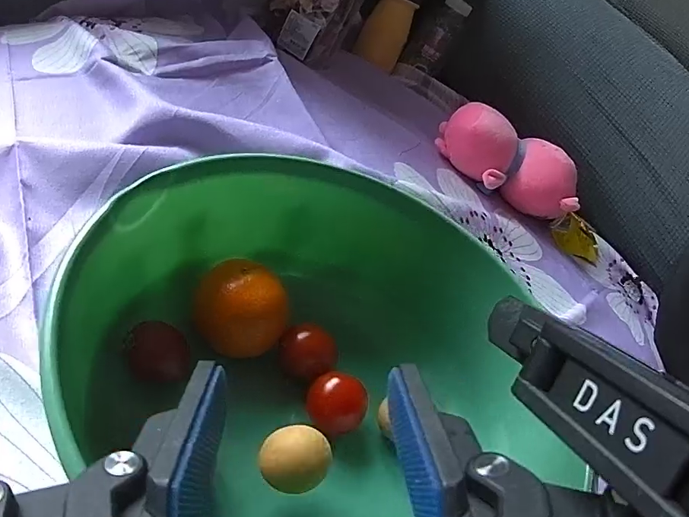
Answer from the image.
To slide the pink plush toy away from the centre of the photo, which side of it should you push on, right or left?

left

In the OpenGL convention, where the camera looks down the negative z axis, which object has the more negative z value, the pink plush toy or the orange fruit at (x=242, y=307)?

the pink plush toy

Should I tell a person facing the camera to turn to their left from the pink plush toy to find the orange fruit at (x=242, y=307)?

no

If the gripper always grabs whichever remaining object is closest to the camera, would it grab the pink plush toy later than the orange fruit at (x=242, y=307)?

yes

